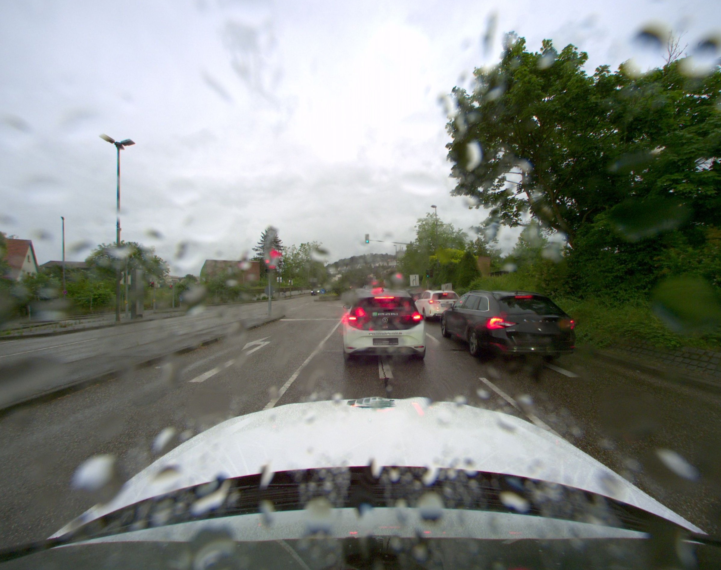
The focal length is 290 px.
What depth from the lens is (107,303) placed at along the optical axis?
1326 inches

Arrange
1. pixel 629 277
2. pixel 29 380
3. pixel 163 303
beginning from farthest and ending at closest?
pixel 163 303, pixel 629 277, pixel 29 380

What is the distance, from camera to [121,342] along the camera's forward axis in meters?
9.56

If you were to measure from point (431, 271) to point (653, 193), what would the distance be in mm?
21720

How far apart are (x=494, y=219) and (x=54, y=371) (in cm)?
1662

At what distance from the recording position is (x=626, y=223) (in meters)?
8.05

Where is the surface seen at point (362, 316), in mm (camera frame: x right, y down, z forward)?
(30, 640, 6058)

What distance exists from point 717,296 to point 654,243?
2.30 meters

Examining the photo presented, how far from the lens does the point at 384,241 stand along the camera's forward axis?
29.6 metres

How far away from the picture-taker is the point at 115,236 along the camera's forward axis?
54.2 feet

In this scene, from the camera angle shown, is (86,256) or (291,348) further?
(86,256)

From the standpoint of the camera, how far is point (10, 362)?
7077 mm

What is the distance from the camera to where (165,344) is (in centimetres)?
774

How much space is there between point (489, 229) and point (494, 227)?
1.42ft

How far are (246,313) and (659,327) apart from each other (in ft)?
67.1

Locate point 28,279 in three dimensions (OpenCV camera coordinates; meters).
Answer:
(-40.42, -0.61, 36.53)

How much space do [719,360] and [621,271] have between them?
13.3 feet

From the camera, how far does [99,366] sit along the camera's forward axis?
5667mm

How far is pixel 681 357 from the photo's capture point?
17.3ft

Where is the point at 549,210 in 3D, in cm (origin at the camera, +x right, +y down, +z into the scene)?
(715, -277, 1095)

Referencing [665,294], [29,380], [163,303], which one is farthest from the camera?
[163,303]

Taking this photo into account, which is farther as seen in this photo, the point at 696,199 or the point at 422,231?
the point at 422,231

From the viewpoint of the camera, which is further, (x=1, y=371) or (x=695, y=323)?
(x=1, y=371)
